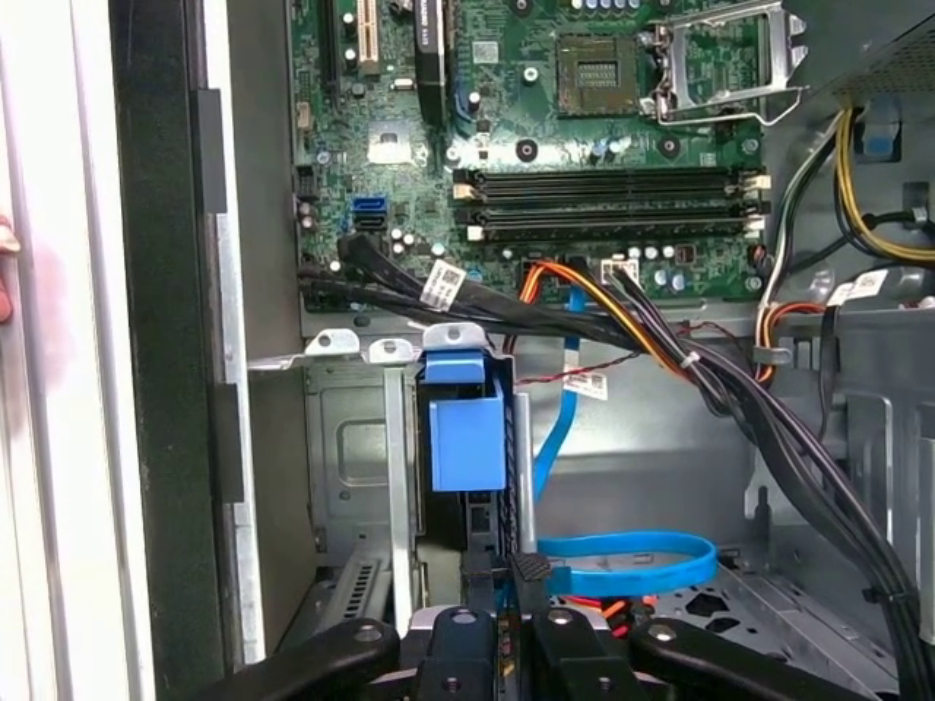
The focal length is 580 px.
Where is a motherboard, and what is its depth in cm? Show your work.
Position in the image: (485, 135)
Edges: (295, 150), (758, 150)
Size in pixels = 758 − 295 = 463 px
Real size ≈ 24.2 cm
Depth = focal length × real size / size in pixels = 580 × 24.2 / 463 = 30.3 cm
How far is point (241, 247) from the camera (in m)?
0.154
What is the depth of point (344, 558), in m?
0.319
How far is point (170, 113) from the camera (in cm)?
14.3
